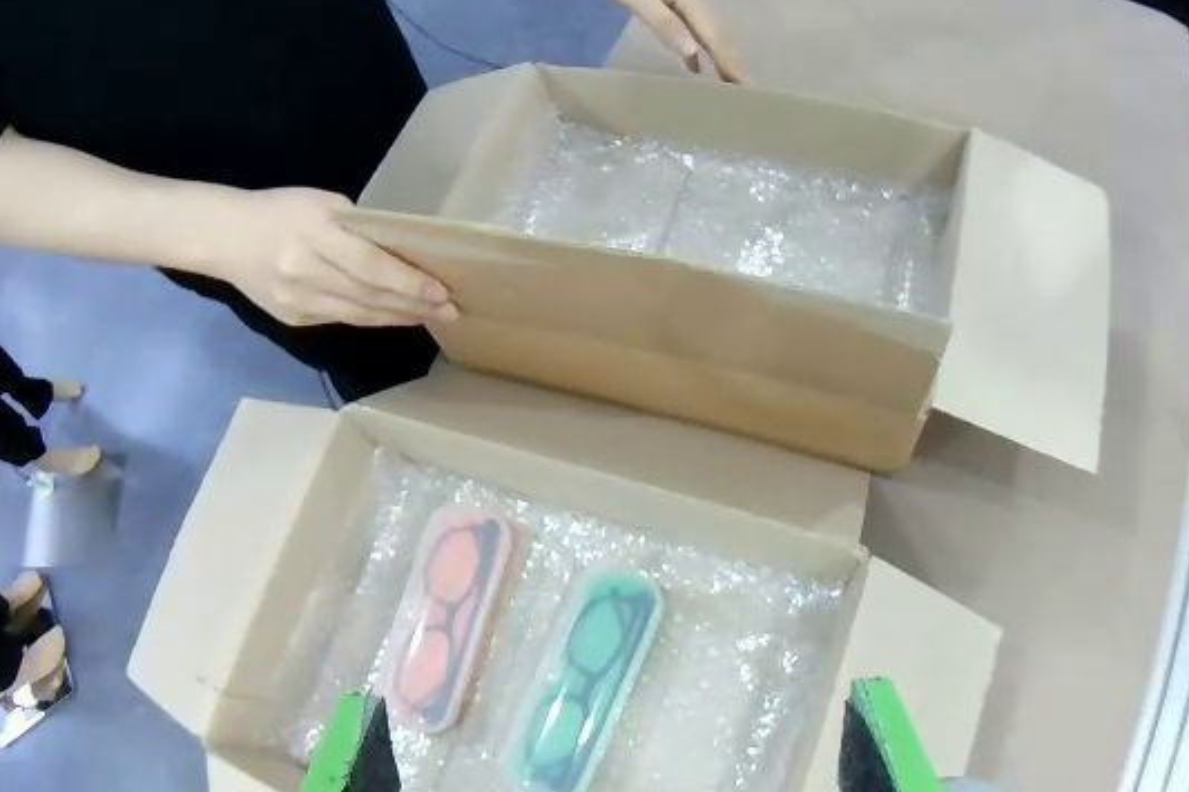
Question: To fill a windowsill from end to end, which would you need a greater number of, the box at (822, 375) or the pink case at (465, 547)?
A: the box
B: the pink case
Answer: B

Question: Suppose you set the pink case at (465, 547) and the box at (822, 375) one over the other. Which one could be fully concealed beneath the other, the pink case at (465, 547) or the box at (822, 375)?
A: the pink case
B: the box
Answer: A

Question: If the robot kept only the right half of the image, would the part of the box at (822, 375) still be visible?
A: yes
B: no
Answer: A

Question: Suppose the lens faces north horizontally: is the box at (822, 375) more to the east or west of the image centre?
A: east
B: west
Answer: A

